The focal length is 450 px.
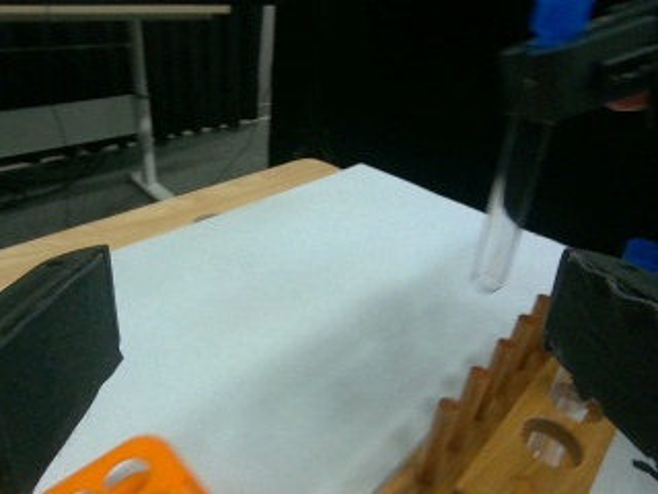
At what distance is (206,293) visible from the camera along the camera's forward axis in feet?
1.21

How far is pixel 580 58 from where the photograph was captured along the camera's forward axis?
15.6 centimetres

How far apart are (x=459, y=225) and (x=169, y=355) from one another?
0.36 m

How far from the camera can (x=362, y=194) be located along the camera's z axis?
0.57 metres

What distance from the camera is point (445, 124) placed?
1.06 metres

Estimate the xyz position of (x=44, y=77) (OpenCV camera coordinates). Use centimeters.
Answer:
(-113.6, -67.8, 167.6)

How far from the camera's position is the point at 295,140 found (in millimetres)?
1538

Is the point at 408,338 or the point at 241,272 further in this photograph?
the point at 241,272

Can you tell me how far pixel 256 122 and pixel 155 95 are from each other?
742 millimetres

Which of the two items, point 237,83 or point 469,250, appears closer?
point 469,250

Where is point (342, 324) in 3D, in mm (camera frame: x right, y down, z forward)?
(10, 61, 357)

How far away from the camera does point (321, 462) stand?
0.835 feet

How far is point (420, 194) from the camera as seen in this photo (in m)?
0.59

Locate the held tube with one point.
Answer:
(508,202)

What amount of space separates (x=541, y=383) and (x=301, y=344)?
0.17 m

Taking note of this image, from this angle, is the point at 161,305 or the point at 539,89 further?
the point at 161,305

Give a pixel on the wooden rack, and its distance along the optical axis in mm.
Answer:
(510, 433), 186 mm

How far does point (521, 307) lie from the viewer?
1.326 feet

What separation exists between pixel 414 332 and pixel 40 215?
1700 millimetres
